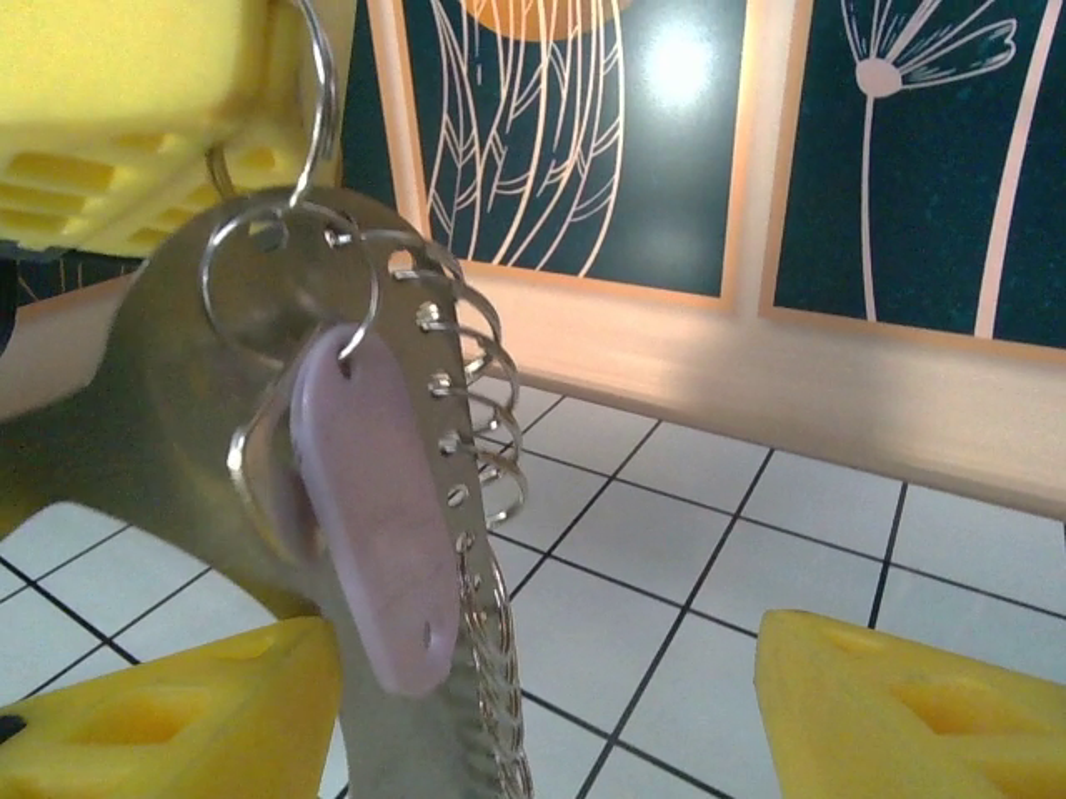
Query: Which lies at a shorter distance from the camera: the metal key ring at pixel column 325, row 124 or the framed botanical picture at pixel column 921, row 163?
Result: the metal key ring
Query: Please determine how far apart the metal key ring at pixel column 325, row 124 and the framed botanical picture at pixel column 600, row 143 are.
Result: 50.9 cm
